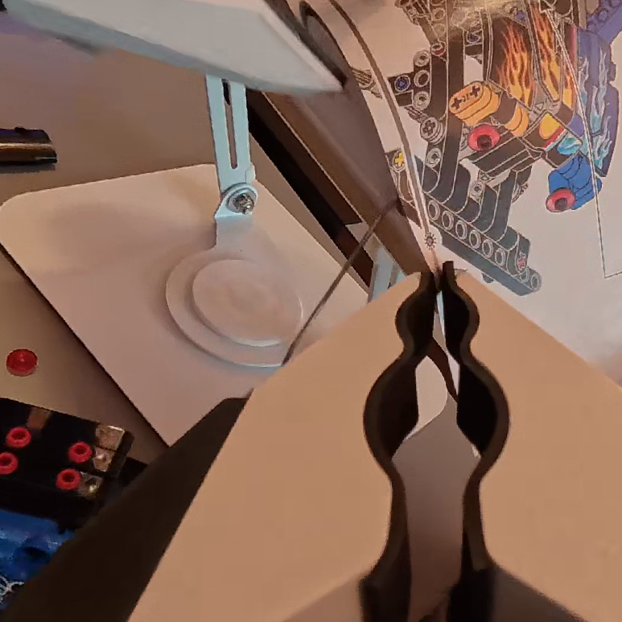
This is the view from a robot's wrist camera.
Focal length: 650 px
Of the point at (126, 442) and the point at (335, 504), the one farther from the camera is the point at (126, 442).
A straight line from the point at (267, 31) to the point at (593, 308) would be 10 cm long.
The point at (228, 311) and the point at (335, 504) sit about 29 cm from each other.
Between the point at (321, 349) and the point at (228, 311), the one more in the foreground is the point at (321, 349).
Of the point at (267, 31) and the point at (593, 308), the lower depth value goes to the point at (267, 31).
